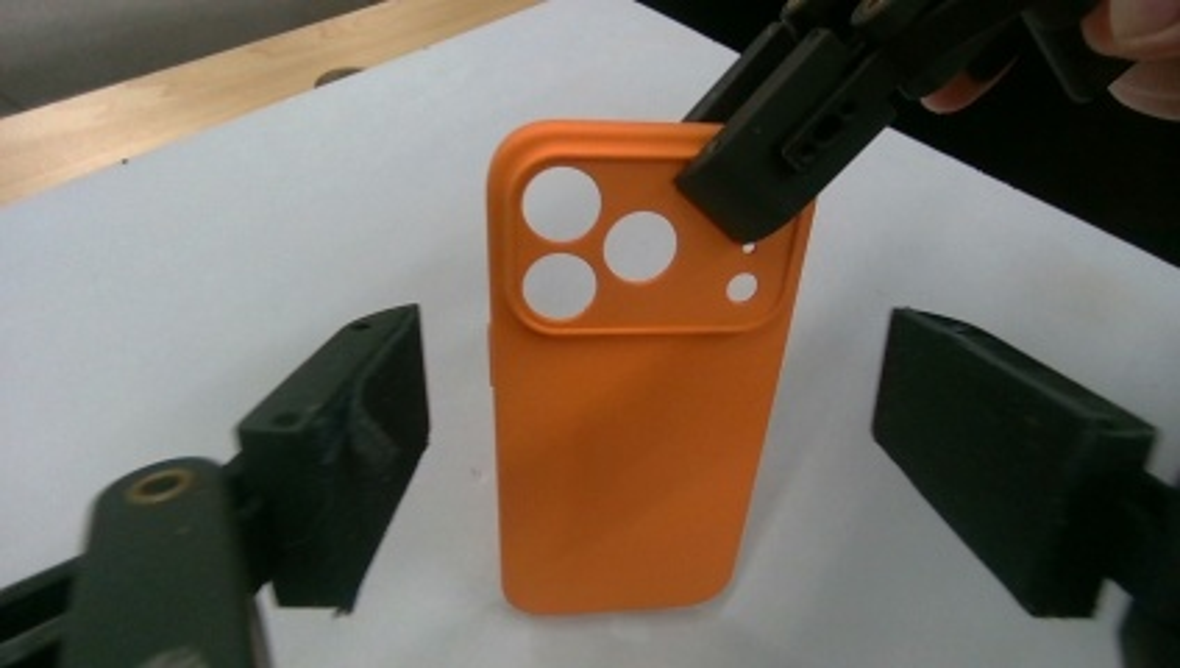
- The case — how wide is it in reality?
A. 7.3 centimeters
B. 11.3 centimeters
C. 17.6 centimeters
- A
